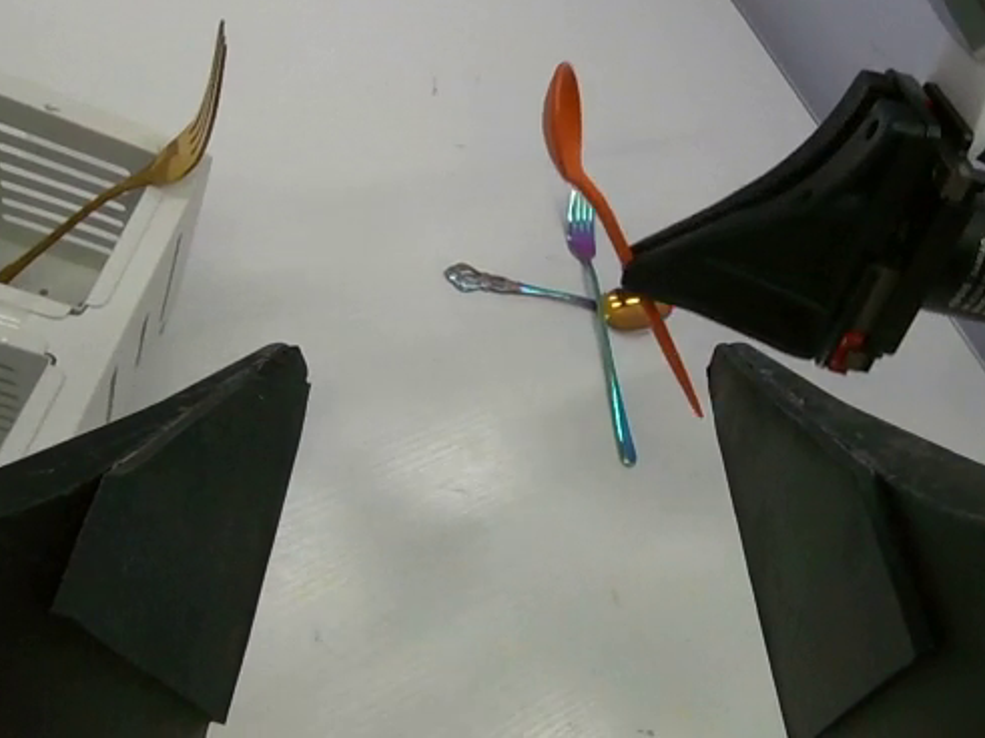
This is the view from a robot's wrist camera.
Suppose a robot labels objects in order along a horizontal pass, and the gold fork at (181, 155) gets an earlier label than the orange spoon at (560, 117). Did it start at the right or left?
left
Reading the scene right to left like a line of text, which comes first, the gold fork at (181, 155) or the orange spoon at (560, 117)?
the orange spoon
